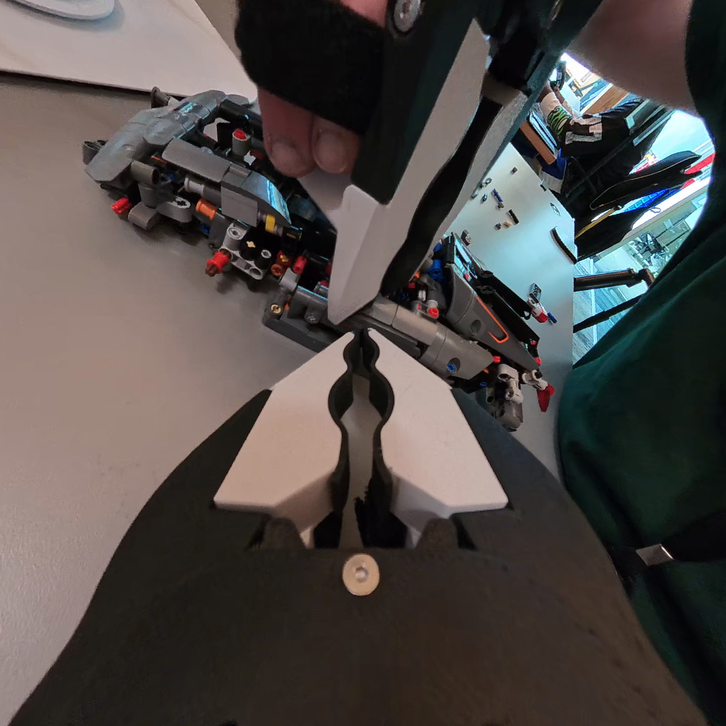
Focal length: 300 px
dist the spot at pixel (287, 162) to the spot at pixel (561, 322)?
[A] 16.4 in
[B] 5.6 in
[C] 3.3 in
[D] 9.6 in
Answer: [A]
Please verify whether the lens is less than 3.9 in from the spot at pixel (725, 182).
[A] Yes
[B] No
Answer: [B]
What is the true 3D distance from the spot at pixel (431, 520) to the spot at pixel (263, 314)?
[A] 10.4 in
[B] 5.4 in
Answer: [B]
Kindly provide the distance between the spot at pixel (725, 182) and the spot at pixel (308, 168).
[A] 37.6 in
[B] 64.2 in
[C] 12.9 in
[D] 22.0 in
Answer: [C]
What distance is the spot at pixel (308, 168) from the camera at?
[A] 9.0 in
[B] 0.9 in
[C] 4.2 in
[D] 1.9 in
Answer: [C]
Depth estimate for the spot at pixel (431, 520), please.
[A] 1.3 in
[B] 4.8 in
[C] 2.5 in
Answer: [C]
Range to the spot at pixel (283, 54)?
[A] 10.4 in
[B] 5.5 in
[C] 19.8 in
[D] 2.9 in
Answer: [D]
